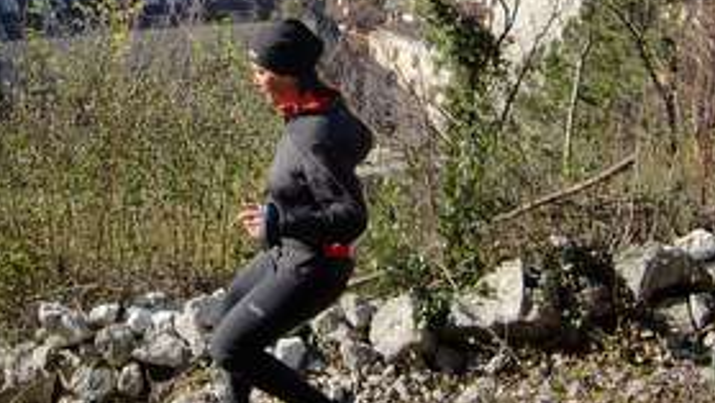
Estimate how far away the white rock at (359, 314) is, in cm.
489.8
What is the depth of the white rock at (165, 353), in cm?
469.1
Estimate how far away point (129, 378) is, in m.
4.63
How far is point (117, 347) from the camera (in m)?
4.82
